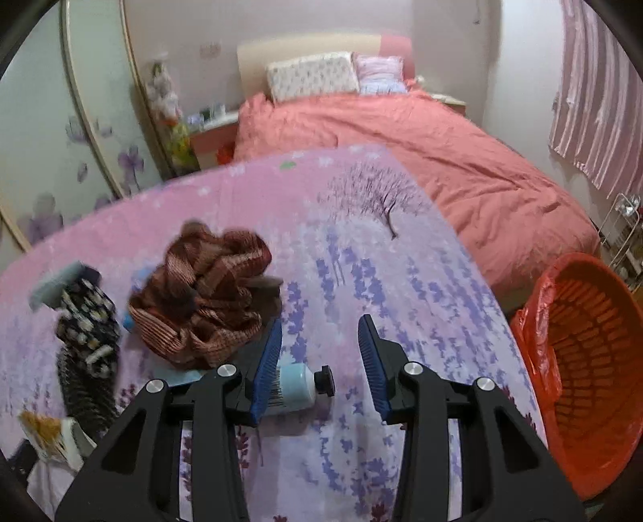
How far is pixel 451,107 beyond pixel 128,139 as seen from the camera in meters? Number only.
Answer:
0.42
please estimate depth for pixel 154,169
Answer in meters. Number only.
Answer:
1.58
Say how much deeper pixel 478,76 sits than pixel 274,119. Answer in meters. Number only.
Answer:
0.42
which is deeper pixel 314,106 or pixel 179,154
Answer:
pixel 179,154
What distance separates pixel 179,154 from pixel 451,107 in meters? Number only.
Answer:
2.31
